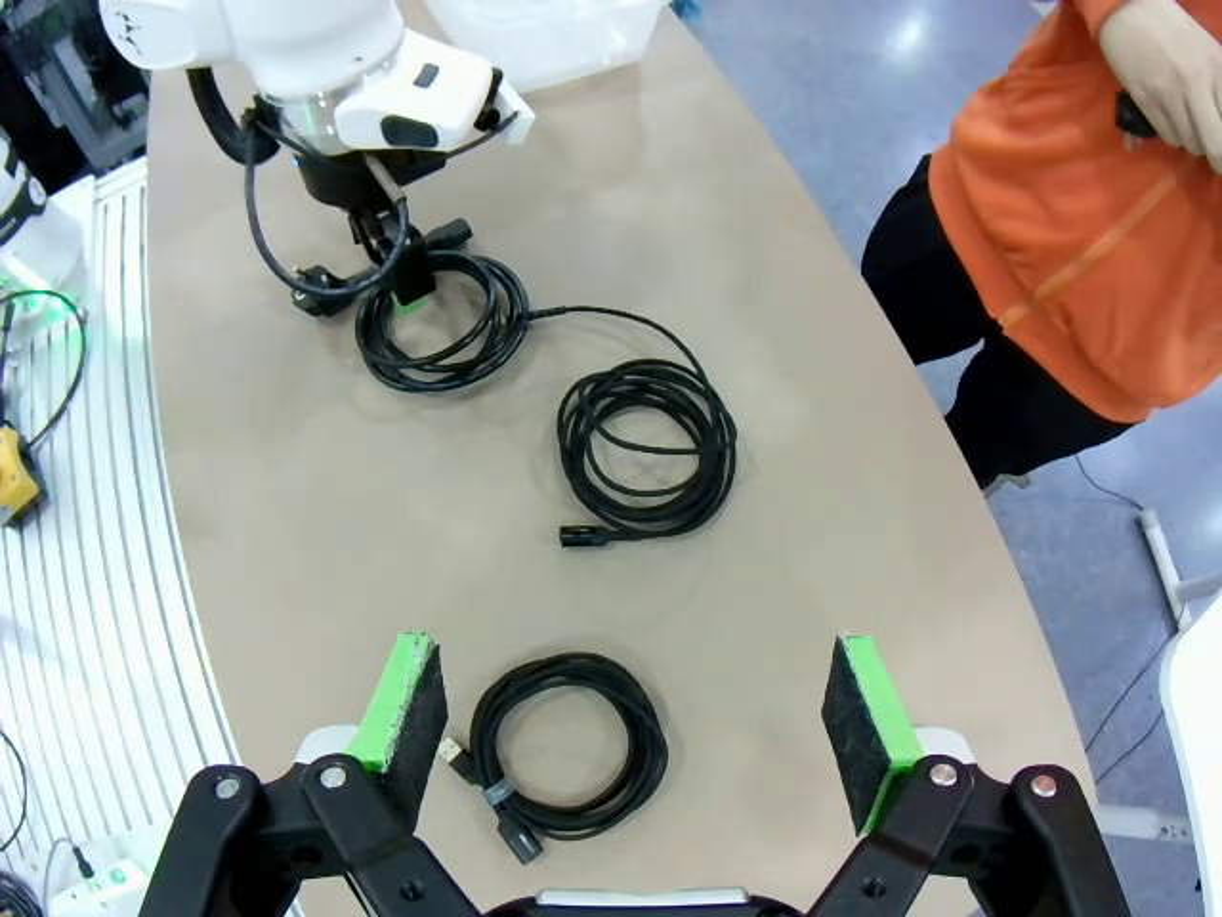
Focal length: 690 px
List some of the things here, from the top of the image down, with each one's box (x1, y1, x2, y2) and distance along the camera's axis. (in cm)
1. coiled black cable: [355, 250, 529, 394]; 50.4 cm
2. coiled black cable: [531, 306, 737, 546]; 51.5 cm
3. coiled black cable: [439, 653, 668, 864]; 40.1 cm

